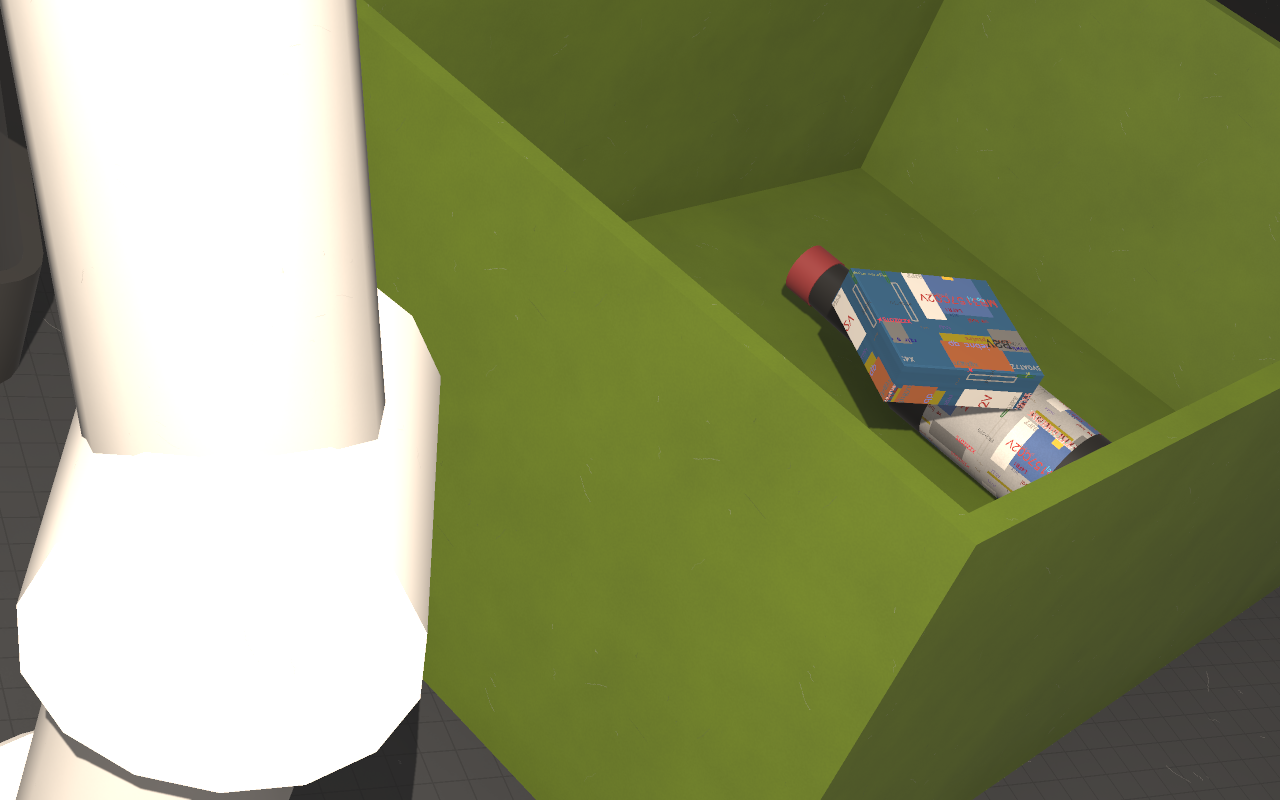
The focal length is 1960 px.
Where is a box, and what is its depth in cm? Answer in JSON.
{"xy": [936, 340], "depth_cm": 97.6}
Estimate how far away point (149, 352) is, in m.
0.456
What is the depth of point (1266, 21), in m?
4.665
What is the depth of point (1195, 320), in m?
1.169
